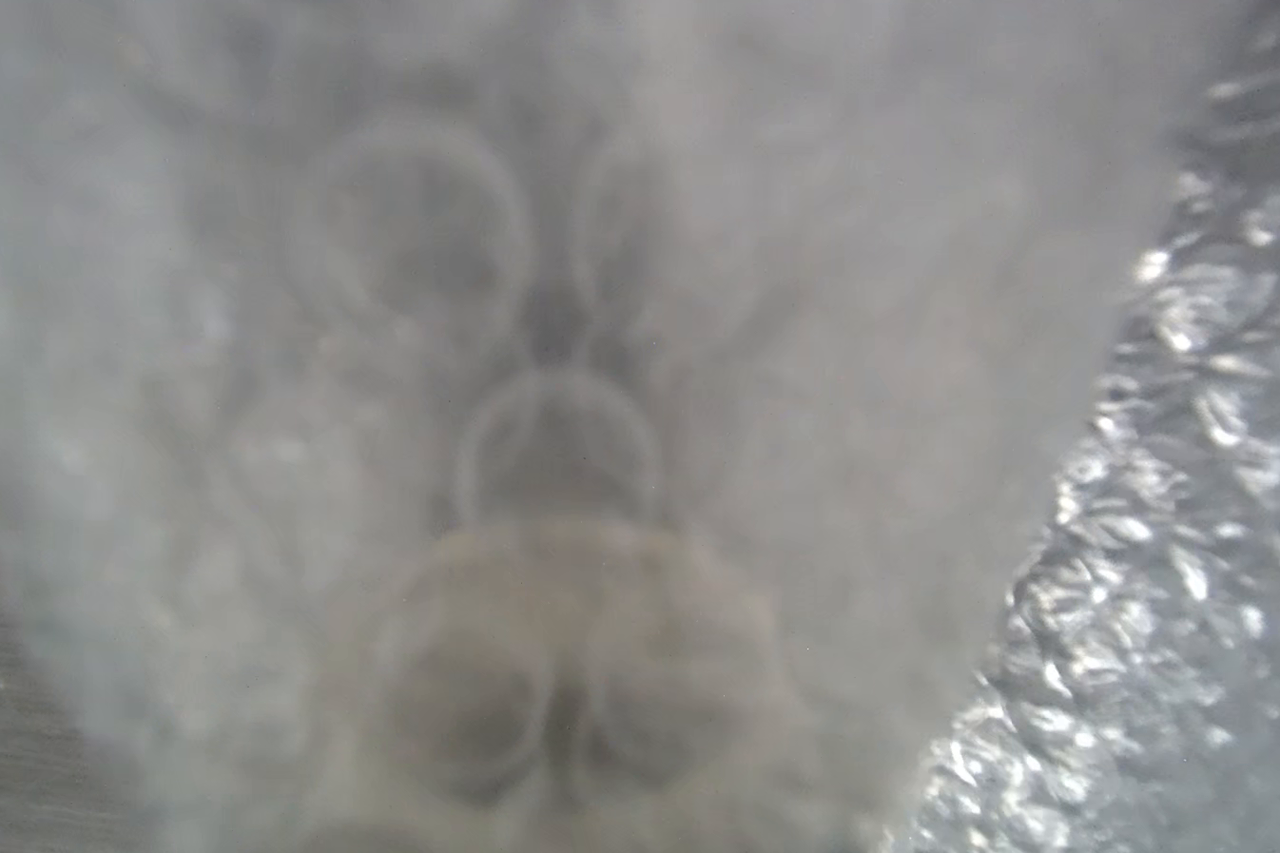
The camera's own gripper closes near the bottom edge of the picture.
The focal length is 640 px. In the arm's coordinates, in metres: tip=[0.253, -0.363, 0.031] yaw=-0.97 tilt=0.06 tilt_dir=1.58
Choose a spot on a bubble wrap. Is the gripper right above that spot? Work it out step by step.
Bubble wrap: pixel (1171, 852)
Going straight down, the gripper lands at: (552, 735)
Error right in the picture: about 0.103 m
Error up in the picture: about -0.014 m
Picture right, in the arm's axes = (cos(yaw), sin(yaw)) = (cos(-0.97), sin(-0.97)) = (0.565, -0.825)
Picture up, in the arm's axes = (-sin(yaw), cos(yaw)) = (0.825, 0.565)
Move = error right * picture right + error up * picture up = 0.103 * (0.565, -0.825) + (-0.014) * (0.825, 0.565) = (0.047, -0.093) m
Target = tip + move = (0.253, -0.363) + (0.047, -0.093) = (0.300, -0.456) m
Length of the move = sqrt(0.047^2 + (-0.093)^2) = 0.104 m
Lined up (within 0.02 m)? 0.104 >= 0.02, so no
